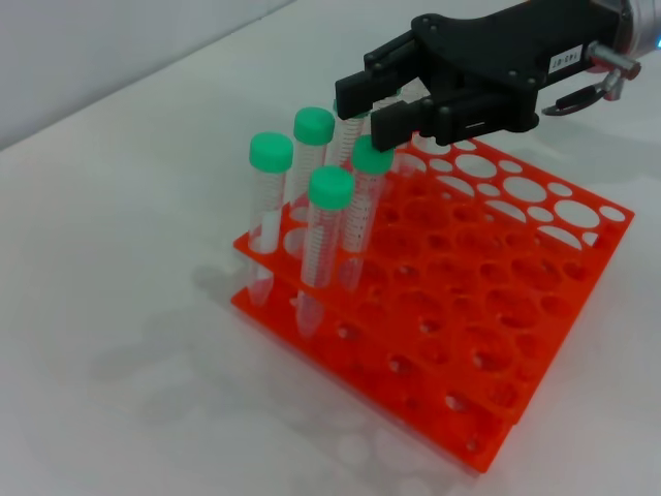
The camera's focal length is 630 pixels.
| depth to the orange-red test tube rack near x=496, y=341 | 320 mm |
| range to the spot at pixel x=352, y=116 | 336 mm |
| 3D dist the orange-red test tube rack near x=496, y=341 to the spot at pixel x=142, y=84 | 359 mm |
| camera depth of the spot at pixel x=365, y=479 | 299 mm |
